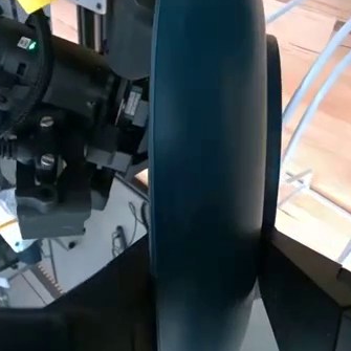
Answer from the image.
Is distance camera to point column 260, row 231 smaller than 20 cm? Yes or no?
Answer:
Yes
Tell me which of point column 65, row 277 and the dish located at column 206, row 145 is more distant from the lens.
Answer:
Point column 65, row 277
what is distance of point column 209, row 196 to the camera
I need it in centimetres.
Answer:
7.5 cm
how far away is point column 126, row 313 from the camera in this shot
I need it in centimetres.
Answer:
5.6 cm
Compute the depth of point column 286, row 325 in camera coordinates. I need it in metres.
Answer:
0.084 m
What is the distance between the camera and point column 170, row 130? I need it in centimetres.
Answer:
7.3 cm
